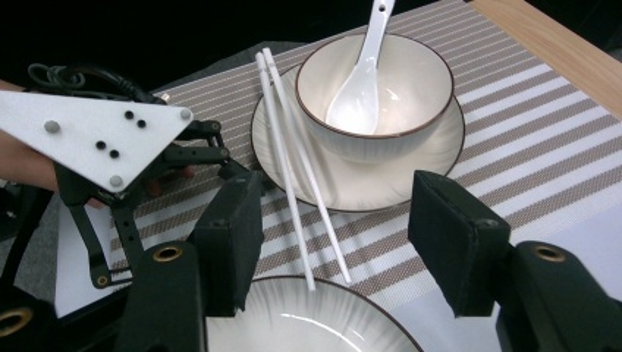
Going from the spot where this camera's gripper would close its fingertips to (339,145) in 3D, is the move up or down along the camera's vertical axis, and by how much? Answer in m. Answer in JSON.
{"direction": "up", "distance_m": 0.028}

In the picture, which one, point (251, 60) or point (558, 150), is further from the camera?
point (251, 60)

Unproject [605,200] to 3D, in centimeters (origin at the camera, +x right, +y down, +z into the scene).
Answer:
(22.6, 1.9, 24.3)

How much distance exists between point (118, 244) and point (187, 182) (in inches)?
2.99

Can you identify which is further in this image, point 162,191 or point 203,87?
point 203,87

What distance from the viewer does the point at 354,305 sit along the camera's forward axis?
0.19 metres

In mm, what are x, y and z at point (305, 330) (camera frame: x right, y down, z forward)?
(-3, 98, 202)

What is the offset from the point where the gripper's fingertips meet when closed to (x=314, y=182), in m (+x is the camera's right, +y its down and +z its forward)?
(-0.005, -0.001, 0.127)

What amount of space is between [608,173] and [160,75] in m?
1.26

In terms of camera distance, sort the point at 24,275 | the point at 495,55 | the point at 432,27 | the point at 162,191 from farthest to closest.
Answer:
1. the point at 24,275
2. the point at 432,27
3. the point at 495,55
4. the point at 162,191

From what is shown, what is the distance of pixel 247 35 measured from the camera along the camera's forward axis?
3.909ft

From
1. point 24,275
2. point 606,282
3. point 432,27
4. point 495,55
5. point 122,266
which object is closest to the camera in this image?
point 606,282

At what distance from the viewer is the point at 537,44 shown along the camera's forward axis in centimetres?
37.2

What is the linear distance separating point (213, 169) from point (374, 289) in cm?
17.8

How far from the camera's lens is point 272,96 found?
0.29 m

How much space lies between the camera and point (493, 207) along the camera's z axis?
0.820 feet

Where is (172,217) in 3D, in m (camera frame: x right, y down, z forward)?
(-0.120, 0.037, 0.277)

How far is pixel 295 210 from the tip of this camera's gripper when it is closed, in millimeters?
110

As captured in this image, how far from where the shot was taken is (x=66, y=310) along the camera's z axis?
245 millimetres

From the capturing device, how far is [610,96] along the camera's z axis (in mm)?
320

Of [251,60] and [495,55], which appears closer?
[495,55]

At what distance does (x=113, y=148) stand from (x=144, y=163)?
15 mm

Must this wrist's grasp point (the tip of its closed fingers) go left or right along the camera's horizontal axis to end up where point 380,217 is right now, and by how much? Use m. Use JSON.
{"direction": "right", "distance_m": 0.048}

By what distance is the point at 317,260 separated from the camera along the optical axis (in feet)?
0.80

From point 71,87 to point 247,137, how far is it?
0.469 feet

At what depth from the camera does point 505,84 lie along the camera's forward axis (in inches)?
12.46

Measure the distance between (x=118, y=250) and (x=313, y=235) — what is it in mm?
165
